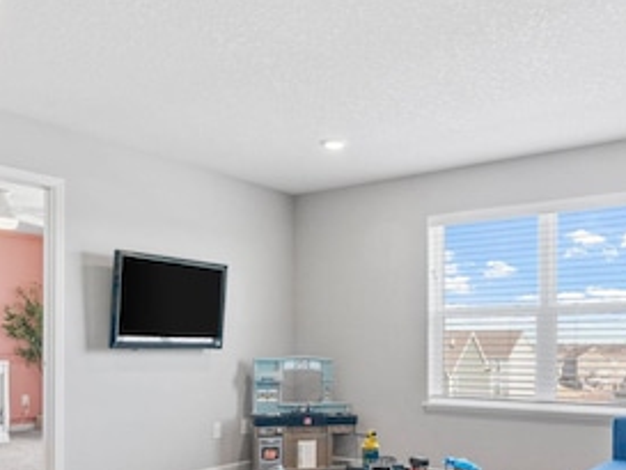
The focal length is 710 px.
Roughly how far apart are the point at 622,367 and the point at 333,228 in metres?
2.61

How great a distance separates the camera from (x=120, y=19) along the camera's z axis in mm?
3203

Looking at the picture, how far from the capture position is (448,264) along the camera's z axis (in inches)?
219

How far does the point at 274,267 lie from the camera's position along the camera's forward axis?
20.3 ft

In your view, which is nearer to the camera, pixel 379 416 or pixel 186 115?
pixel 186 115

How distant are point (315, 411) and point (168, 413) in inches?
46.1

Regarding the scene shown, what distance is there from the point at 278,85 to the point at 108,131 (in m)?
1.45

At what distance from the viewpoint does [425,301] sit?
556 cm

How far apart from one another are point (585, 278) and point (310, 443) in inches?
93.4

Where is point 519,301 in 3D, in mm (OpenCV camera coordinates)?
(1507, 498, 5153)

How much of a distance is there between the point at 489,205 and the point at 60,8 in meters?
3.31

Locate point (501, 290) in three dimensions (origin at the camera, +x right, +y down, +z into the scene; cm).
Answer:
(140, 42, 525)

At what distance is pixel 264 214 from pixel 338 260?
2.42 ft

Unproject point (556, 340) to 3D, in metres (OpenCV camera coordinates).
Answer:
(1.71, 0.75, 4.93)

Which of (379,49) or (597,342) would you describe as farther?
(597,342)

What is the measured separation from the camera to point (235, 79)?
385cm

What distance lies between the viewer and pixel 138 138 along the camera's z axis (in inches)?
195

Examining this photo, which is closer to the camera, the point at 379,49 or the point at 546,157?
the point at 379,49

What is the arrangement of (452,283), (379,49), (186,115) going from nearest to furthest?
1. (379,49)
2. (186,115)
3. (452,283)

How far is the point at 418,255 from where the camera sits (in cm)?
565

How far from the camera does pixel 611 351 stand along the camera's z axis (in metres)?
4.69

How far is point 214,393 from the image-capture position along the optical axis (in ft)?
18.0

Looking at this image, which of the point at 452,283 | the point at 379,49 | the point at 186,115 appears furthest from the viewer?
the point at 452,283
